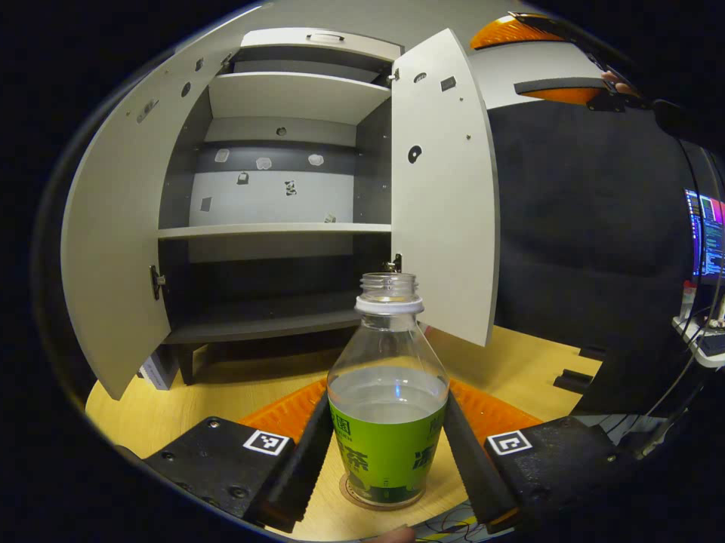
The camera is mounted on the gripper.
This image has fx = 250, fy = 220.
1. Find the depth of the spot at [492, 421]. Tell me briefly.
It's roughly 76mm from the lens.
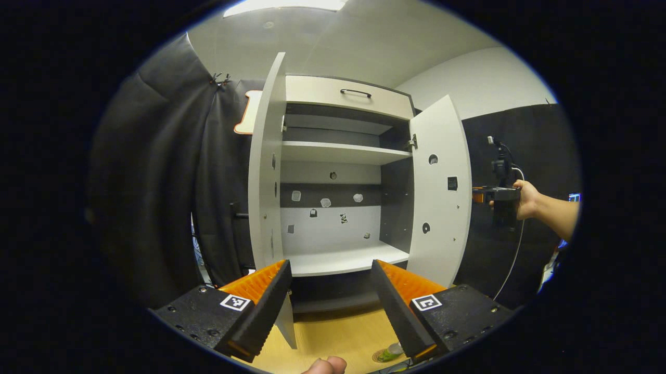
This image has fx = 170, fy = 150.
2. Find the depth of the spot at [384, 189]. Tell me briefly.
It's roughly 764mm from the lens.
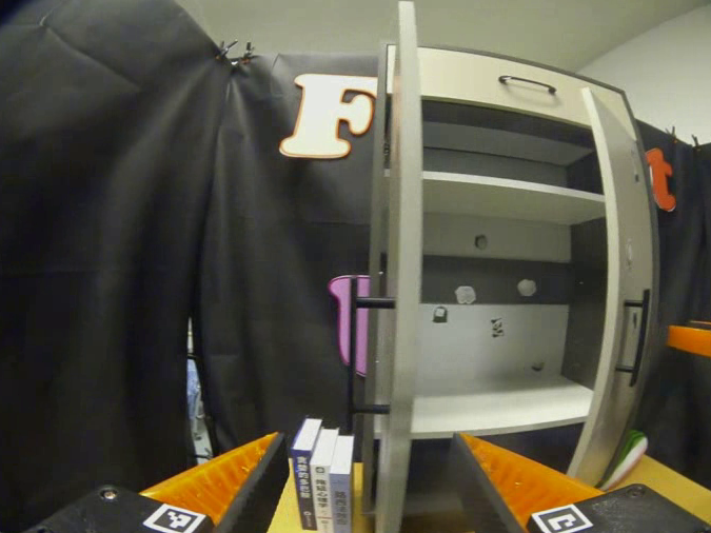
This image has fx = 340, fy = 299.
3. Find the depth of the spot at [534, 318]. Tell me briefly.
It's roughly 713mm from the lens.
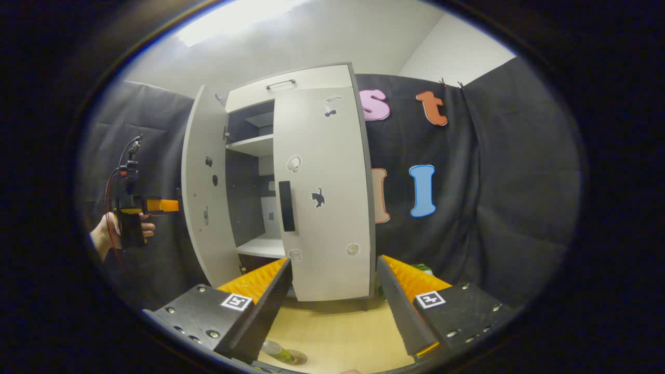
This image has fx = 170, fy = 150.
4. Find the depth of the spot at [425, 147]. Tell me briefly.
It's roughly 779mm from the lens.
